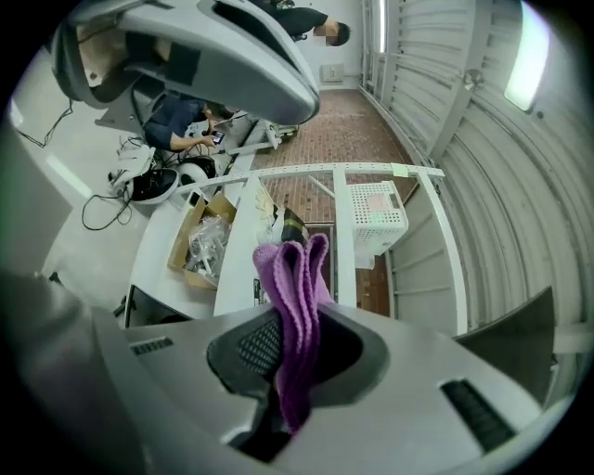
lens-to-point x=397, y=309 distance: 0.76 meters.
lens-to-point x=257, y=155 distance: 1.82 meters.
lens-to-point x=252, y=288 distance: 0.60 meters.
lens-to-point x=317, y=118 distance: 2.09 meters.
lens-to-point x=398, y=146 distance: 1.53 meters.
lens-to-point x=355, y=146 distance: 1.62 meters.
Euclidean point x=355, y=146–point x=397, y=309: 1.91 meters.
